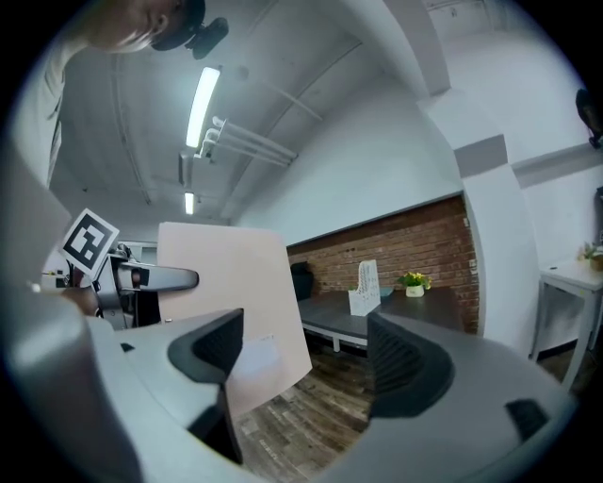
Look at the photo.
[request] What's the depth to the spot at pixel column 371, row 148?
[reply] I'd say 119.8 cm.
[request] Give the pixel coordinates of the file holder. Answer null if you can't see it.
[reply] column 365, row 288
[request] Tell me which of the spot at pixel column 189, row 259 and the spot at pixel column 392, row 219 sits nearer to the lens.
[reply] the spot at pixel column 189, row 259
